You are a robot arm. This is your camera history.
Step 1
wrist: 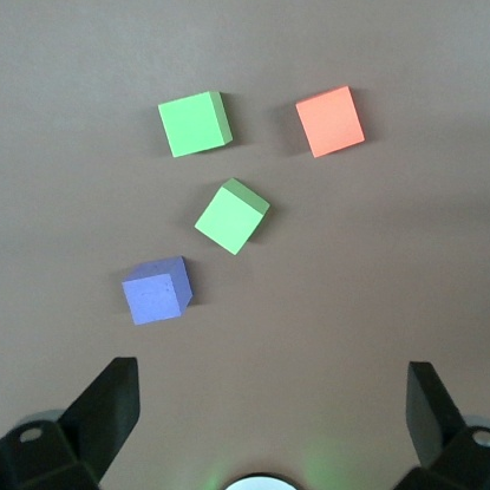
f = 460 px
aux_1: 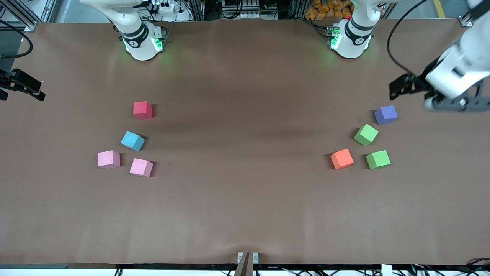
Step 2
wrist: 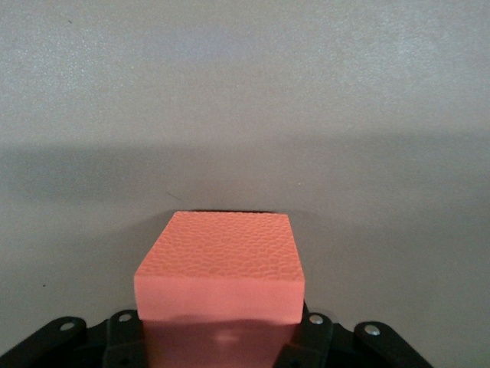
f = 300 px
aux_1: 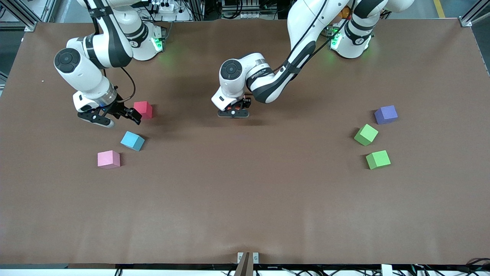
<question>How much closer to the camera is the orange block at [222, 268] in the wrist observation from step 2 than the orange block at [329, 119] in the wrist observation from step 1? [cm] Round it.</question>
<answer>40 centimeters</answer>
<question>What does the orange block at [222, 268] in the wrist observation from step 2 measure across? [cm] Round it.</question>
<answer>6 centimeters</answer>
